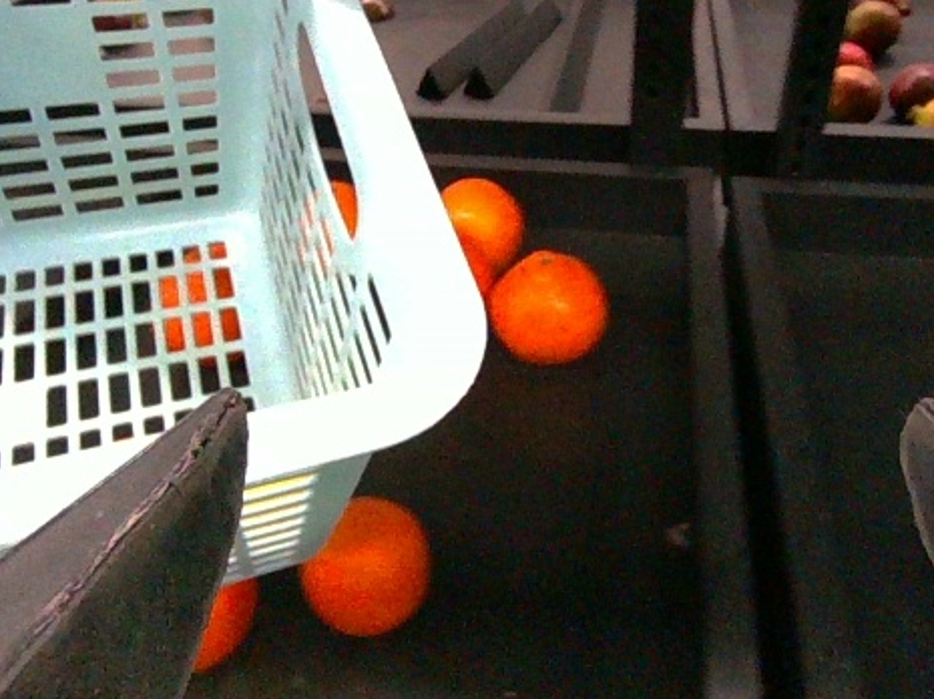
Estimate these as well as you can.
how much do we shift the wrist sideways to center the fingers on the basket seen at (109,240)
Options: left by 22.6 cm | right by 22.6 cm
Answer: left by 22.6 cm
How far should I advance the hand so its fingertips are level with the basket?
Options: 5.5 cm | 17.0 cm | 29.9 cm | 9.7 cm
Answer: 29.9 cm
